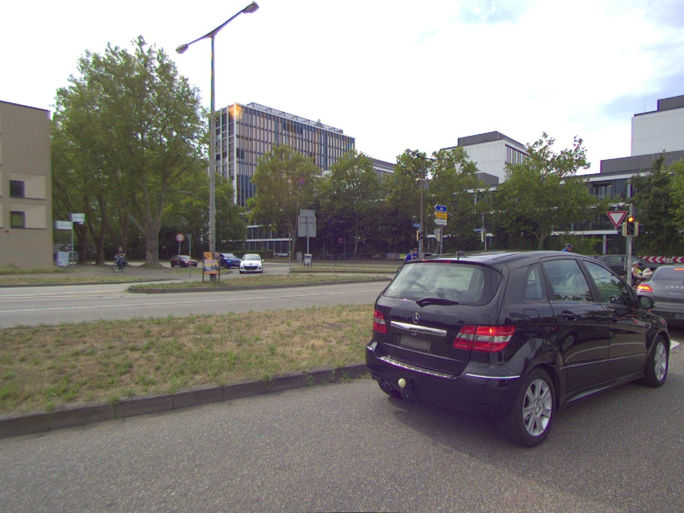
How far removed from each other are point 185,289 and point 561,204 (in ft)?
121

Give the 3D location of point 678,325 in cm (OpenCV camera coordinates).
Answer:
(738, 146, 892)

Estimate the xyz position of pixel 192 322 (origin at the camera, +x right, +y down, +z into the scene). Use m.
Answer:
(-2.37, 1.01, 6.80)

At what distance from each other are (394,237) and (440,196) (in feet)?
29.0

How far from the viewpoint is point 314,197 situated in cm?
6385

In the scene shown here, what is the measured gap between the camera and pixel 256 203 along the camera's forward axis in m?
63.5

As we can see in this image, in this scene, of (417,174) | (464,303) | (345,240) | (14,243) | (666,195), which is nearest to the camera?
(464,303)

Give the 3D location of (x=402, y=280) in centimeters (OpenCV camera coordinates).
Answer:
(64, 24, 439)

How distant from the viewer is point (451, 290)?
5209mm

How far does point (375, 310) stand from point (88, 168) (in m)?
55.4

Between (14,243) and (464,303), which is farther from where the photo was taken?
(14,243)

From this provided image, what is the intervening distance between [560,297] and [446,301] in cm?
123

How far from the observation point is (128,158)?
40.9 metres

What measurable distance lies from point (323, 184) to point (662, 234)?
3779 centimetres

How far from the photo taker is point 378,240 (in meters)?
55.0

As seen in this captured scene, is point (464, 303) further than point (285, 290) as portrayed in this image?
No

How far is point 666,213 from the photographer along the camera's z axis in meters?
37.4

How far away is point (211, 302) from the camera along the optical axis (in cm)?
1045

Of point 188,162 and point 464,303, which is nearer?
point 464,303

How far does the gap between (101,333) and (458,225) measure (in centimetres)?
4694

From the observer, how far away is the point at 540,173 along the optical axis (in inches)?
1618

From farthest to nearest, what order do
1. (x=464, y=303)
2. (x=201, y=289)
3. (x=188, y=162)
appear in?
(x=188, y=162), (x=201, y=289), (x=464, y=303)

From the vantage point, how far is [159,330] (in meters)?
6.25
